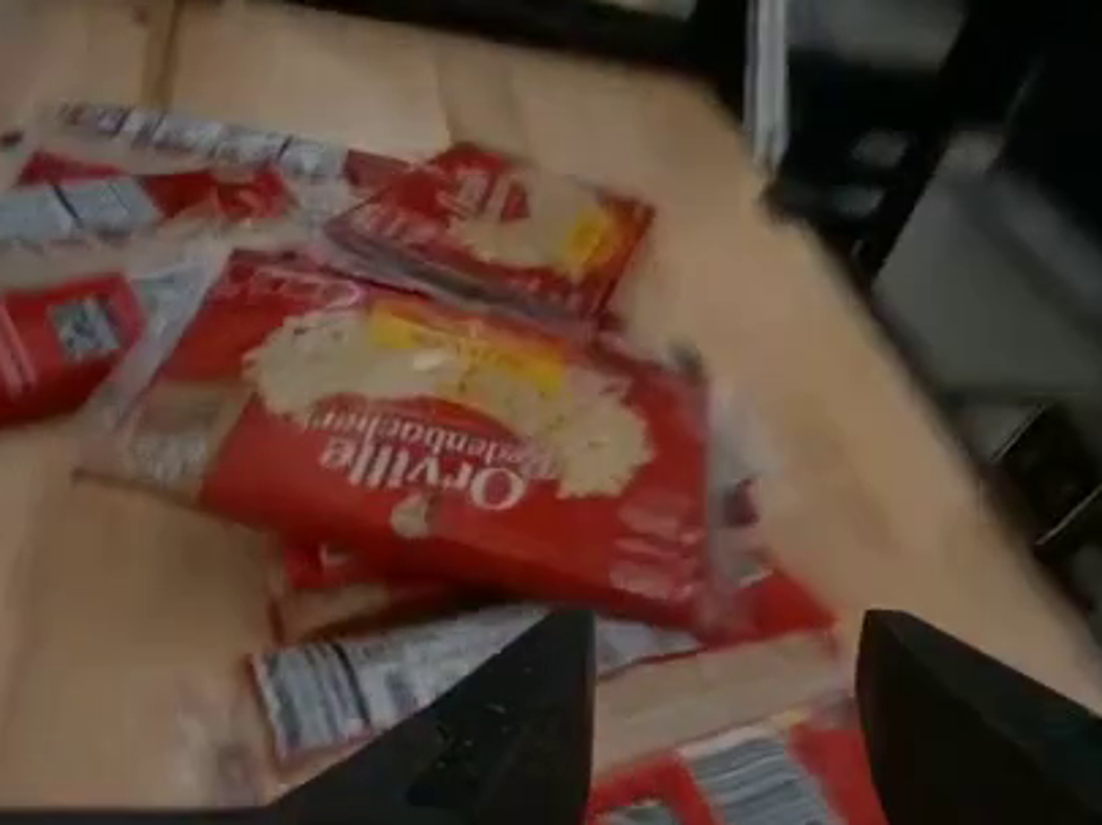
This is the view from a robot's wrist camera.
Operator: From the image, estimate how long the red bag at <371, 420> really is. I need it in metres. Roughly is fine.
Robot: about 0.17 m
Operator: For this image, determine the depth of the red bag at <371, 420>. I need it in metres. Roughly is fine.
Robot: about 0.26 m
